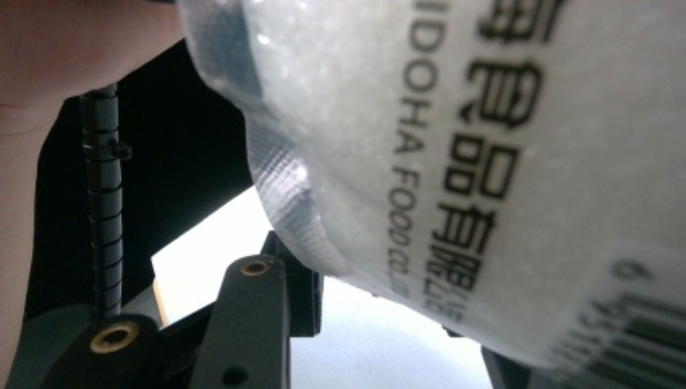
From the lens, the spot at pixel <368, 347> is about 23.3 cm away.
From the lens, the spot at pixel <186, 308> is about 31.2 cm away.
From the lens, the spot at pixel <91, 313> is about 24.6 cm away.
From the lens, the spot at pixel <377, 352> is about 22.8 cm away.
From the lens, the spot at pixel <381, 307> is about 25.0 cm away.
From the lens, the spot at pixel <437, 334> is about 22.3 cm away.
